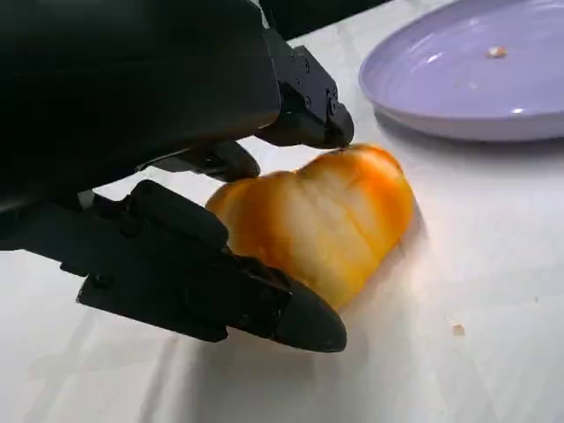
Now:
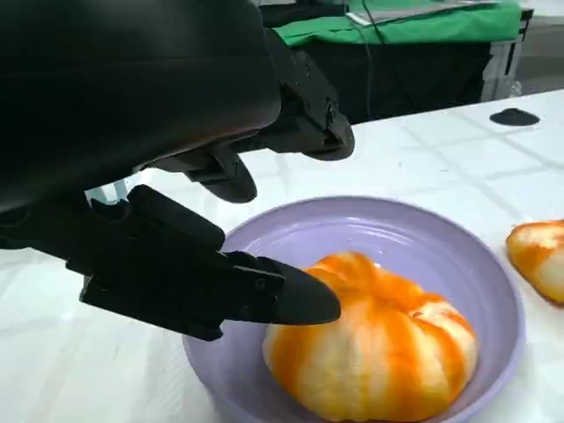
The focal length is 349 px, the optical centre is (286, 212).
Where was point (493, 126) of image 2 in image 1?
out of view
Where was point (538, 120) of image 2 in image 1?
out of view
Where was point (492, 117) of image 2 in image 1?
out of view
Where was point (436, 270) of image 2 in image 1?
out of view
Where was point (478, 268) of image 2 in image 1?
out of view
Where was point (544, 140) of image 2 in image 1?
out of view
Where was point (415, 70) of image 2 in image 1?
out of view
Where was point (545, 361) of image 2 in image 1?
out of view
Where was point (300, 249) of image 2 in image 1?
[468, 48]
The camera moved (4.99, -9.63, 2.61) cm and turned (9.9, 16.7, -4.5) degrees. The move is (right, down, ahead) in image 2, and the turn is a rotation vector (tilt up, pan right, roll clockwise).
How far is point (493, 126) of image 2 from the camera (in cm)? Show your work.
Match in image 1: out of view, so can't triangulate
Depth by eye ≈ 45.4 cm
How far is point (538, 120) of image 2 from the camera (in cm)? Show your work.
Match in image 1: out of view, so can't triangulate
Depth by eye ≈ 45.3 cm
